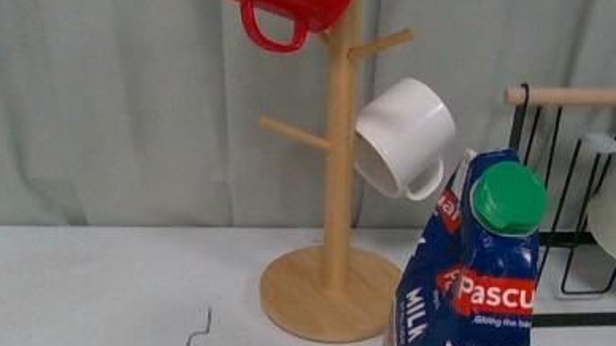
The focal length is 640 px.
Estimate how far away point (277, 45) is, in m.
0.387
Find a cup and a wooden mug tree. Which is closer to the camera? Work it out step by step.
Cup: pixel (404, 127), depth ≈ 46.5 cm
Wooden mug tree: pixel (327, 291), depth ≈ 52.5 cm
Depths: 46.5 < 52.5
Closer: cup
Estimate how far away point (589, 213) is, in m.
0.501
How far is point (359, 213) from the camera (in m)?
0.629
